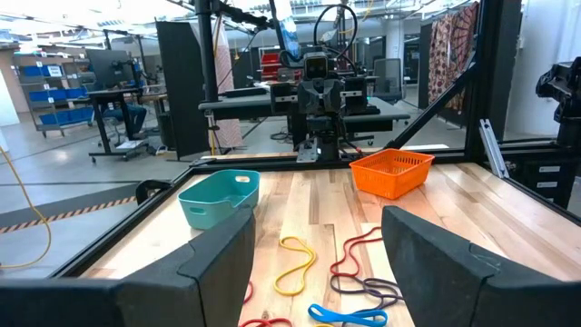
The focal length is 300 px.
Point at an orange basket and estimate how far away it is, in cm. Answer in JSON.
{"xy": [400, 177], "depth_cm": 55.0}
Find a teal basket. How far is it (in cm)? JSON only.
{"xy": [227, 191], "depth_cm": 62.3}
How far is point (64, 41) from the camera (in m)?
4.560
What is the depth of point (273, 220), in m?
0.526
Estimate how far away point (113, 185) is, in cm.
333.3
